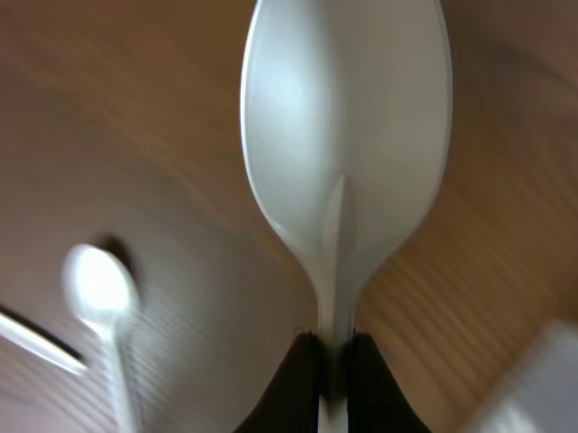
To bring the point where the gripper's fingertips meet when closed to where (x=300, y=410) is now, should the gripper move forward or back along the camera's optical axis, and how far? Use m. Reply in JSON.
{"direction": "back", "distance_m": 0.030}

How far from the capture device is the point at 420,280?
320 mm

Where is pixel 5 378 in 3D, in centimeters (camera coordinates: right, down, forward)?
(-19.8, 11.4, 29.4)

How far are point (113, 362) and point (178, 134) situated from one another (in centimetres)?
17.5

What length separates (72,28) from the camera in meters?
0.29

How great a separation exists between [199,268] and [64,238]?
0.10 metres

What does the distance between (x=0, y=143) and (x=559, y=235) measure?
449mm

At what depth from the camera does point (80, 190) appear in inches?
11.53

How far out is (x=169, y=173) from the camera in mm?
298

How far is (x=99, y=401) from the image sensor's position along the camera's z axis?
11.84 inches

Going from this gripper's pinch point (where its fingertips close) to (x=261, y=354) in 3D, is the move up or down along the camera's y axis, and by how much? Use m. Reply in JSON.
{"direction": "down", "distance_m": 0.074}

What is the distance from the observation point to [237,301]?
0.31m

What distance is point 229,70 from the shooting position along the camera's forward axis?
298mm

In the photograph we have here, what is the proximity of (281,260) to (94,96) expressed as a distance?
7.02 inches

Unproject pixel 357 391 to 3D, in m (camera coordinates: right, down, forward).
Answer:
(0.012, 0.030, 0.067)

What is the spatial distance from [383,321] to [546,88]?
9.84 inches

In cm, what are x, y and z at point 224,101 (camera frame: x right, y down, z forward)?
(-4.7, -8.6, 29.9)

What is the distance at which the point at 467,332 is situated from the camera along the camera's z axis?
0.33 m

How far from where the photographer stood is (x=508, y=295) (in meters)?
0.33

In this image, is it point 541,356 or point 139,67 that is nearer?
point 139,67

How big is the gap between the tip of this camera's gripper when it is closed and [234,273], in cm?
21.7

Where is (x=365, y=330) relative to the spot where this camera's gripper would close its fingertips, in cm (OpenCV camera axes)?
(5.4, 6.0, 22.2)

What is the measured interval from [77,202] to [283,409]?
277mm

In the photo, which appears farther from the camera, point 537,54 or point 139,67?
point 537,54
